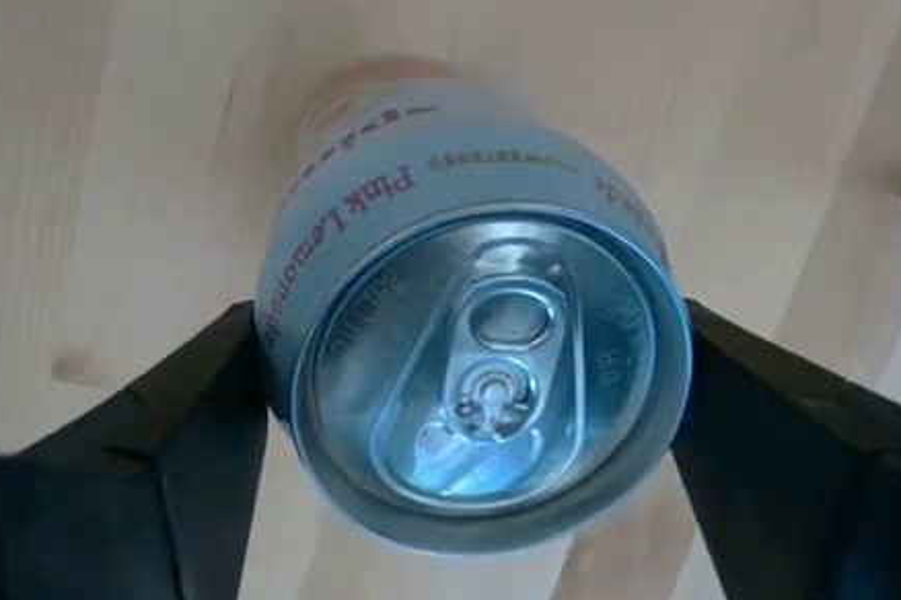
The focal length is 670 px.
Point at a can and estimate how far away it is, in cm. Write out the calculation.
Position in the image: (472, 319)
Edges: (266, 261), (688, 379)
Size in pixels = √((688 − 266)² + (379 − 261)²) = 438 px
True size ≈ 6.0 cm
Distance = focal length × true size ÷ size in pixels = 670 × 6.0 ÷ 438 = 9.2 cm
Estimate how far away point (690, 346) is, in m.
0.090
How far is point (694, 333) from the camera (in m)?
0.095
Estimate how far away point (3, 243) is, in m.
0.191
